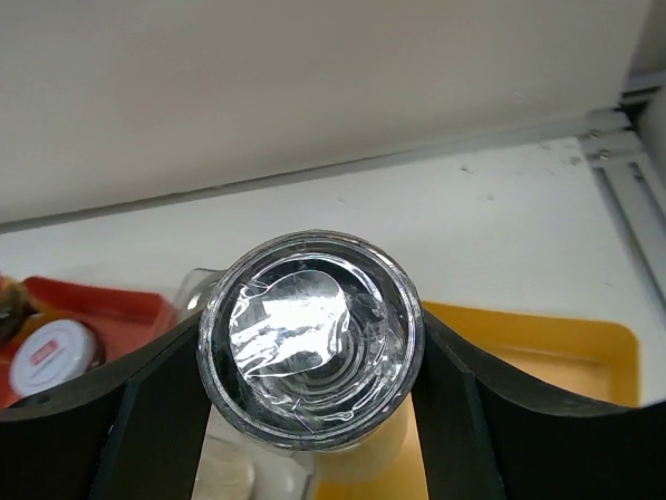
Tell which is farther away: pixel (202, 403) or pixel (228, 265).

pixel (228, 265)

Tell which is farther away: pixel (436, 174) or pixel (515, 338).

pixel (436, 174)

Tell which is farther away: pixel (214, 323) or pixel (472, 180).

pixel (472, 180)

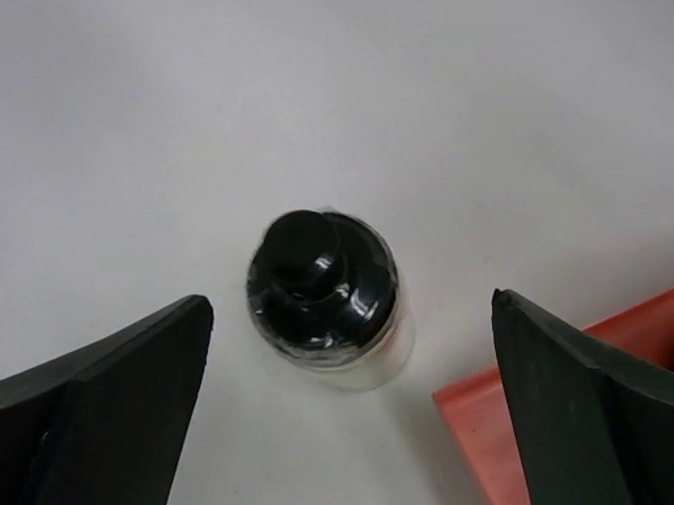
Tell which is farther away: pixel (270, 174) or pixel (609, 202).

pixel (270, 174)

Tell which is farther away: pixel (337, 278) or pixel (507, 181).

pixel (507, 181)

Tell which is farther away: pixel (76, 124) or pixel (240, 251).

pixel (76, 124)

